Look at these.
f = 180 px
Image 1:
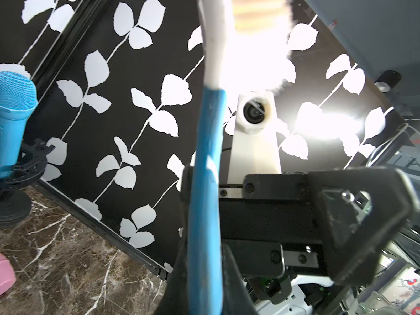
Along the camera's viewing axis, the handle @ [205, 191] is 69 mm out.
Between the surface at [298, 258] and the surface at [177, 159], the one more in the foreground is the surface at [298, 258].
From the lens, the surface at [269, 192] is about 136 mm away.
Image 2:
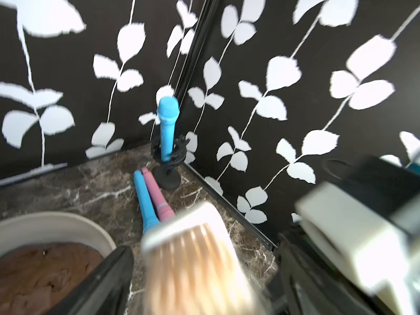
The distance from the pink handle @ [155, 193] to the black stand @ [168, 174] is 110 mm.
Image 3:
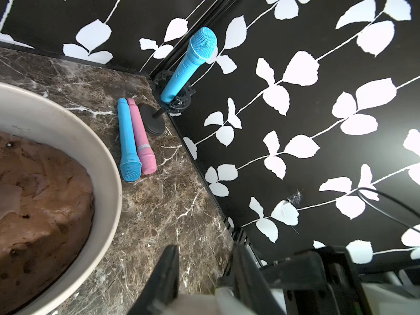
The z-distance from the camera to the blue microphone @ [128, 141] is 444 mm.
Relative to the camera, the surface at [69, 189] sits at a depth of 226 mm.
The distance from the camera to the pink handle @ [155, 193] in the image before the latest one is 559 mm.
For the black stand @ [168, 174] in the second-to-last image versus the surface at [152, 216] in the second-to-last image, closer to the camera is the surface at [152, 216] in the second-to-last image.
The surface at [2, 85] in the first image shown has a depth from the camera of 219 mm.
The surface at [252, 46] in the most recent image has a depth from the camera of 613 mm.
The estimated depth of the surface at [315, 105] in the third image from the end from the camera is 612 mm.
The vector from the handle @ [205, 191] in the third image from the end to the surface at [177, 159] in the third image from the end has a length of 569 mm.
